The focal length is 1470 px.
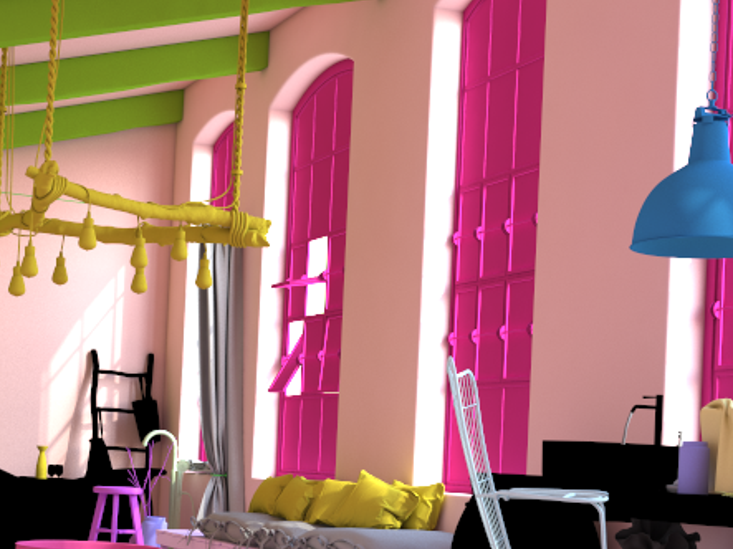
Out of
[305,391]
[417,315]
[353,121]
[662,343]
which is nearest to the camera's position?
[662,343]

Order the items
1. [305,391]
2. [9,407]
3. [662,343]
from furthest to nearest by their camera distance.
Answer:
1. [9,407]
2. [305,391]
3. [662,343]

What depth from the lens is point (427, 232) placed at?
8888 mm

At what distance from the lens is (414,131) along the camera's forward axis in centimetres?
911

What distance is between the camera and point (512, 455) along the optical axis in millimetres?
8151

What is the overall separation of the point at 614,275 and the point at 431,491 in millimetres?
1882

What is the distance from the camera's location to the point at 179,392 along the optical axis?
1270 cm

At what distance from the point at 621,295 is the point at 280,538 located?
2607 mm

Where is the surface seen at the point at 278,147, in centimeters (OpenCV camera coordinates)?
(-68, -96, 1136)

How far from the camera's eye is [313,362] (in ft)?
35.1

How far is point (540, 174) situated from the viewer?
25.5 feet

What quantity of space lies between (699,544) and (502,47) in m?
3.46

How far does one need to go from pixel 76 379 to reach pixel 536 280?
6.16 meters

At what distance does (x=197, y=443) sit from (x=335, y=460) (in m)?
2.80

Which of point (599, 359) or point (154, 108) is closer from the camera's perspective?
point (599, 359)

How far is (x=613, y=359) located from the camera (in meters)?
7.04

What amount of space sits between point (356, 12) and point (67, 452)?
4904 millimetres

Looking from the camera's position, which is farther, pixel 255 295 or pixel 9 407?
pixel 9 407

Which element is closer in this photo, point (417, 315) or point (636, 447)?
point (636, 447)

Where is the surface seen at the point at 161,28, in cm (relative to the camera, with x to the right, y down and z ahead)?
(-145, -173, 1049)

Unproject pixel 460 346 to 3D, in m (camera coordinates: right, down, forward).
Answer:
(0.55, 0.43, 8.78)

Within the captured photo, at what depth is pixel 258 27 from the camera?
11.2 m

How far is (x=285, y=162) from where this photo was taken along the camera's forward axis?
37.3 feet
